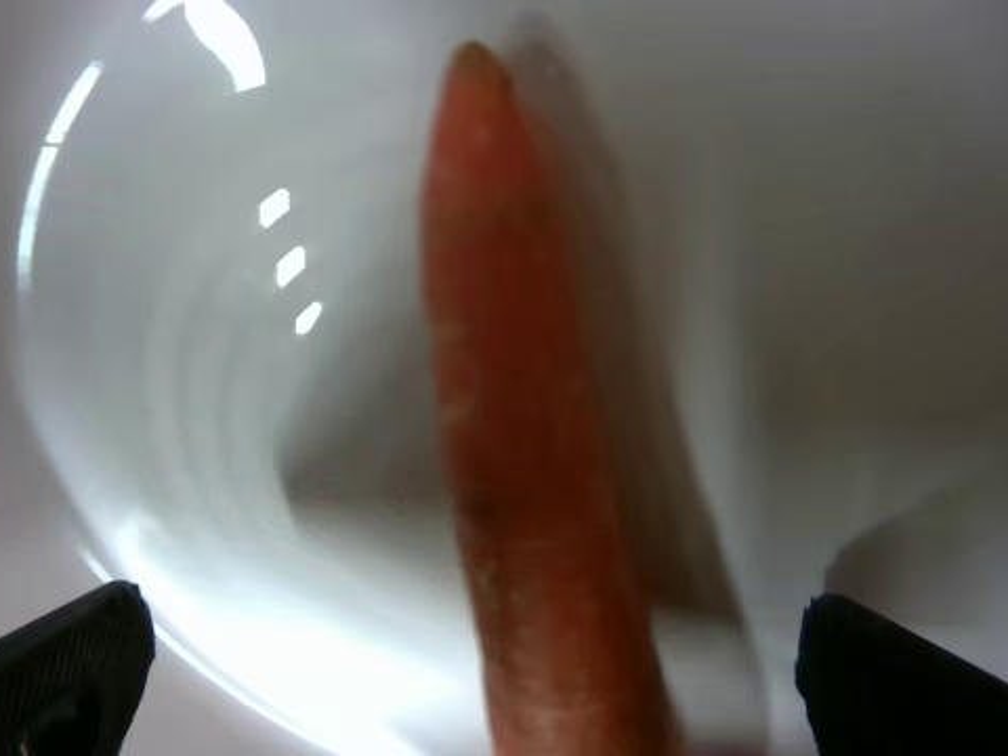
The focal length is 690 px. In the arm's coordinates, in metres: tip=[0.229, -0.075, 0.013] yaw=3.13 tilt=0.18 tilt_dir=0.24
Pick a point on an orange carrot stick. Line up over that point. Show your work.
Orange carrot stick: at (528, 423)
Spot straight below the gripper: (476, 595)
Error right in the image ≈ 0.006 m
Error up in the image ≈ 0.028 m
Image right, in the arm's axes = (cos(yaw), sin(yaw)) = (cos(3.13), sin(3.13)) = (-1.000, 0.012)
Image up, in the arm's axes = (-sin(yaw), cos(yaw)) = (-0.012, -1.000)
Move = error right × image right + error up × image up = 0.006 × (-1.000, 0.012) + 0.028 × (-0.012, -1.000) = (-0.006, -0.028) m
Goal = tip + move = (0.229, -0.075) + (-0.006, -0.028) = (0.223, -0.103) m
Distance to move = √((-0.006)² + (-0.028)²) = 0.029 m
Lined up to begin with (within 0.02 m)? 0.029 ≥ 0.02, so no
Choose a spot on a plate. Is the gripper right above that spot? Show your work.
Plate: at (162, 358)
Spot straight below the gripper: (476, 595)
Error right in the image ≈ -0.050 m
Error up in the image ≈ 0.028 m
Image right, in the arm's axes = (cos(yaw), sin(yaw)) = (cos(3.13), sin(3.13)) = (-1.000, 0.012)
Image up, in the arm's axes = (-sin(yaw), cos(yaw)) = (-0.012, -1.000)
Move = error right × image right + error up × image up = -0.050 × (-1.000, 0.012) + 0.028 × (-0.012, -1.000) = (0.050, -0.029) m
Goal = tip + move = (0.229, -0.075) + (0.050, -0.029) = (0.279, -0.104) m
Distance to move = √(0.050² + (-0.029)²) = 0.058 m
Lined up (within 0.02 m)? 0.058 ≥ 0.02, so no
